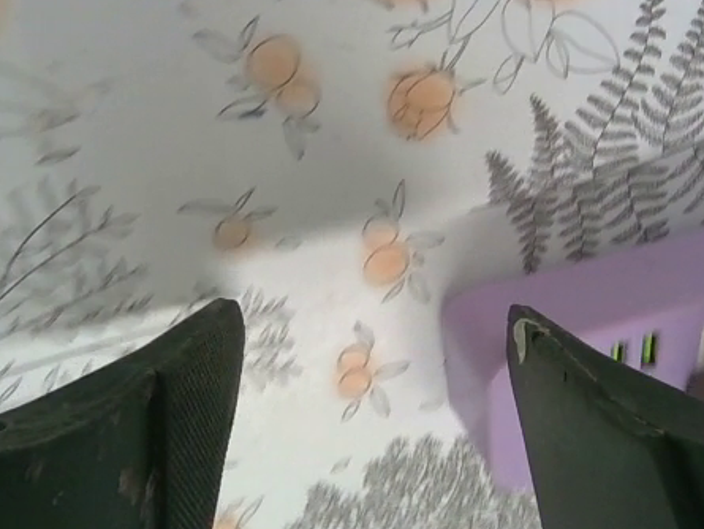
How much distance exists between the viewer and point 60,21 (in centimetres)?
12.8

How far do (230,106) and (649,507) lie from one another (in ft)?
0.381

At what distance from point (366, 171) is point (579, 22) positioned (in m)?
0.071

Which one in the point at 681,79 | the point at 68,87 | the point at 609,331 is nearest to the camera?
the point at 68,87

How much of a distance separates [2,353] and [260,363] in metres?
0.062

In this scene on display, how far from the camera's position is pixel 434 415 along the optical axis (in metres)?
0.195

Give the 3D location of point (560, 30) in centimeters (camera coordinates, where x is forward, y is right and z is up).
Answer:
(16.2, 5.6, 6.3)

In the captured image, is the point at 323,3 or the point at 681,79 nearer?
the point at 323,3

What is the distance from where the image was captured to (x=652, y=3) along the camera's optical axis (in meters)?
0.167

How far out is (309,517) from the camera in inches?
7.67

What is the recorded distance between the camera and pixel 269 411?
0.580ft

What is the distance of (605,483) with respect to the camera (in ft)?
0.272

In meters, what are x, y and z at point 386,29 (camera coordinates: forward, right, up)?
(0.148, 0.008, 0.057)

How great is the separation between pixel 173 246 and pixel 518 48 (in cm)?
10.2

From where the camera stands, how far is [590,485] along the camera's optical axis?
8.9 centimetres

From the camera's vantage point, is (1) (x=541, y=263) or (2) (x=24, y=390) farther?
(1) (x=541, y=263)

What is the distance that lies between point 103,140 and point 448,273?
0.097 meters

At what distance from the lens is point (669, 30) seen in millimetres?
171

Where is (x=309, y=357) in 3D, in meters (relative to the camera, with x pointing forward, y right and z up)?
(0.174, -0.012, -0.026)

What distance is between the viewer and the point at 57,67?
131 millimetres

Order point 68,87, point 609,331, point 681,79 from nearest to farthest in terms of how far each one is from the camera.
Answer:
point 68,87 < point 609,331 < point 681,79

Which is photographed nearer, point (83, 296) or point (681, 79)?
point (83, 296)

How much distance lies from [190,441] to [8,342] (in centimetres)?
6.6
